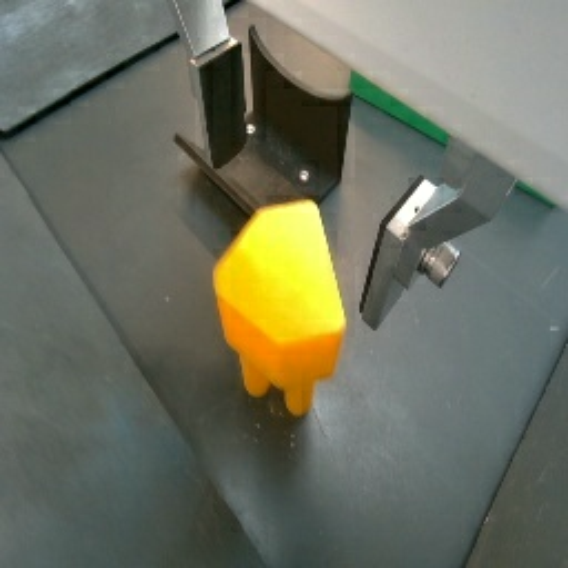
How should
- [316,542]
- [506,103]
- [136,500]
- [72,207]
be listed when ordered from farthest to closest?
[72,207] > [316,542] > [136,500] > [506,103]

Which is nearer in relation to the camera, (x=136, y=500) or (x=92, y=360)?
(x=136, y=500)

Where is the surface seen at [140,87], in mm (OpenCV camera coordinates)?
(-165, -178, 415)

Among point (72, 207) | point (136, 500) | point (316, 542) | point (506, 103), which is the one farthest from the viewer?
point (72, 207)

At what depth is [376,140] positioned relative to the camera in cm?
36.8

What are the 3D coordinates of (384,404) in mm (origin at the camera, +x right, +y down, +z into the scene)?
(76, 65, 245)

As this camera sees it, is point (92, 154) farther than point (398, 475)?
Yes

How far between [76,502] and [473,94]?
0.197 metres

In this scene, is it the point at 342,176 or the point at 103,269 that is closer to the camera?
the point at 103,269

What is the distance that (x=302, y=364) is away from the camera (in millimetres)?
169

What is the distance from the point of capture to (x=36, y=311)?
23.2 centimetres

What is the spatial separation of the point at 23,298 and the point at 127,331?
0.231 ft

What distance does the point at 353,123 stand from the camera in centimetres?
38.1

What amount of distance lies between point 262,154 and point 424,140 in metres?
0.173

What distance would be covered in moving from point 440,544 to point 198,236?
0.825 ft

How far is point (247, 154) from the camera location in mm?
351

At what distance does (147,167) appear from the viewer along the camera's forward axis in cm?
35.4

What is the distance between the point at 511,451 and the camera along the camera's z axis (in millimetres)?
231

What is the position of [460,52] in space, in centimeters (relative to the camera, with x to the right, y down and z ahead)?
(3.4, -3.2, 6.4)

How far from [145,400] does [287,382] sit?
108 millimetres

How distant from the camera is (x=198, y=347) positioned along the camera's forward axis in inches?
10.49

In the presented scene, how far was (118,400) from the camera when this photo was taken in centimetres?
21.7

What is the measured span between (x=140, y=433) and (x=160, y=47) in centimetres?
39.4
